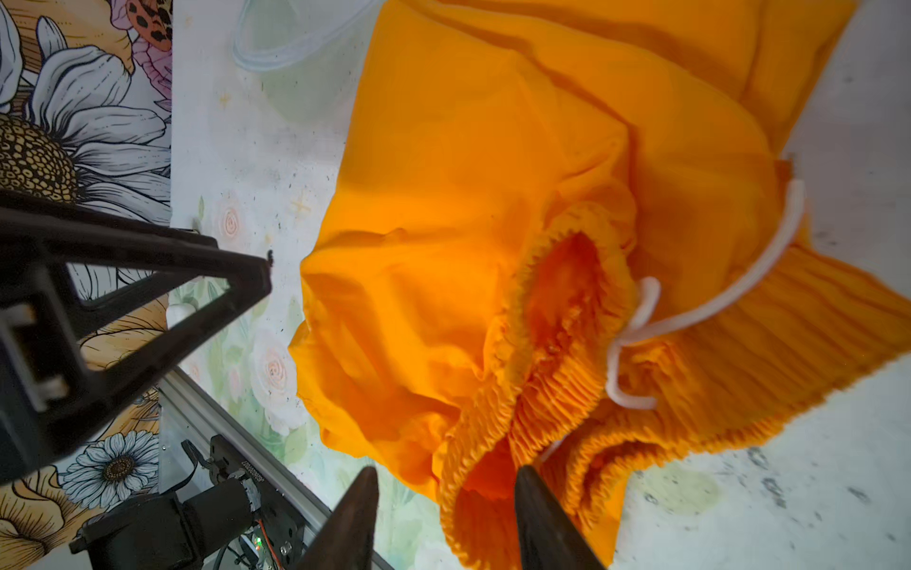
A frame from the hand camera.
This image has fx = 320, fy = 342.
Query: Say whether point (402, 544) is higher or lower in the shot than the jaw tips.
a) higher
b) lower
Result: b)
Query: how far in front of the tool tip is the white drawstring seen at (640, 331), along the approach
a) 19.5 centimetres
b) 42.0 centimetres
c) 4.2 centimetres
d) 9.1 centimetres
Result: c)
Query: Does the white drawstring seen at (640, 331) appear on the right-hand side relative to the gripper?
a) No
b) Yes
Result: b)
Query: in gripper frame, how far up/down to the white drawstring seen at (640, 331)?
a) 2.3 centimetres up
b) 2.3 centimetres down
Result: a)
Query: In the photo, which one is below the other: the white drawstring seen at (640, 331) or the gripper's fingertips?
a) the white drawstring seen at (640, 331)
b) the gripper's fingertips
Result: b)
